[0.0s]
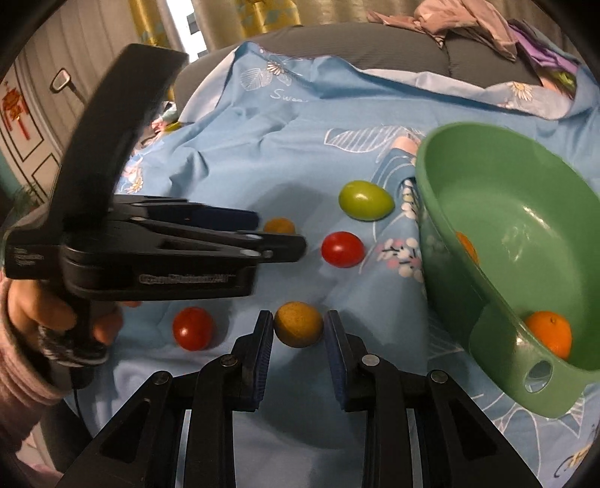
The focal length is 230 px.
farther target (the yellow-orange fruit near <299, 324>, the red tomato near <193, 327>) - The red tomato.
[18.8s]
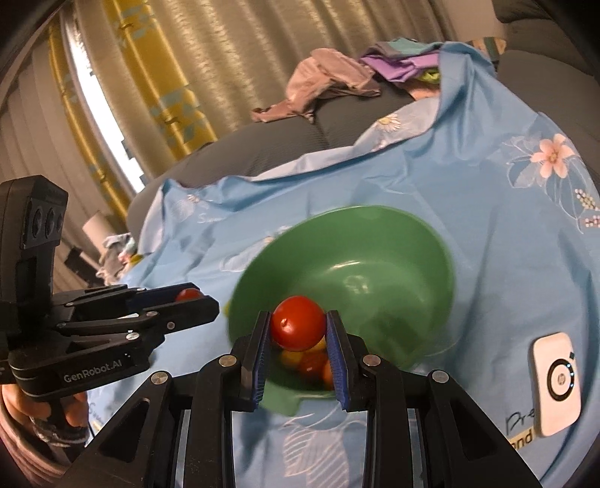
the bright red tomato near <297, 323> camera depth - 0.107 meters.
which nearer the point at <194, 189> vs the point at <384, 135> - The point at <384, 135>.
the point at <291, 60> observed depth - 0.739 meters.
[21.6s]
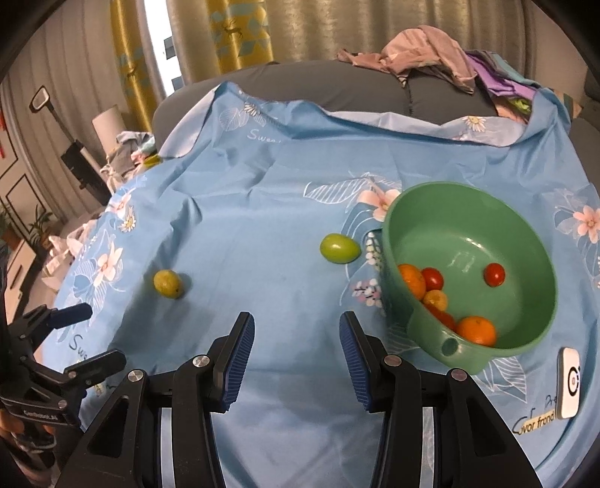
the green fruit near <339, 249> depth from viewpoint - 0.250 meters.
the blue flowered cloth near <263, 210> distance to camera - 0.336 meters.
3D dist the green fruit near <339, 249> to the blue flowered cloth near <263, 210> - 0.144 meters.
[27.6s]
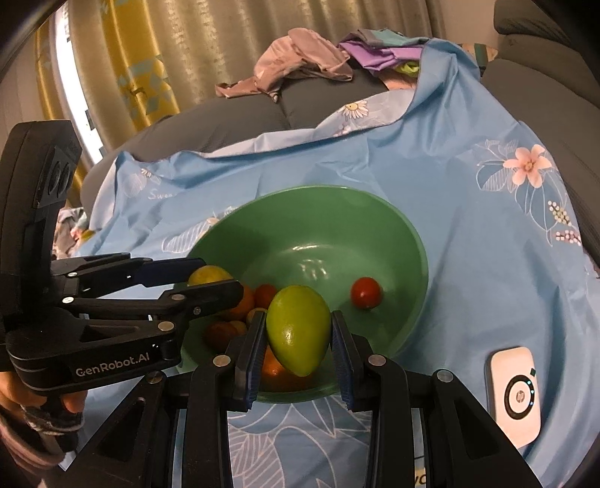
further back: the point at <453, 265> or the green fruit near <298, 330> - The point at <453, 265>.
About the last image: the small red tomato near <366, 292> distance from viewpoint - 0.196 meters.
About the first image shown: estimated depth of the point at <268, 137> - 0.263 meters.
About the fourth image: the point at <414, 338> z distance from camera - 0.176 meters.
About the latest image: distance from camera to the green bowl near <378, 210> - 0.199 meters.
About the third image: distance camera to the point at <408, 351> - 0.184 meters.
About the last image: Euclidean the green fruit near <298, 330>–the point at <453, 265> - 0.214 meters.
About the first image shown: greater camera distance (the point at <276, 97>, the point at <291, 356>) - The point at <276, 97>.
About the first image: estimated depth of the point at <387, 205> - 0.171 meters.
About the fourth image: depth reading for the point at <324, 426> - 0.142 meters.
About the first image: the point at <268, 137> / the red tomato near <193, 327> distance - 0.237 meters.
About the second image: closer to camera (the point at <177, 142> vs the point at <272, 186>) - The point at <272, 186>.
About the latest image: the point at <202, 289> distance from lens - 0.119 meters.
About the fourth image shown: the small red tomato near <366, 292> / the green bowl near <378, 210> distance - 0.075 meters.
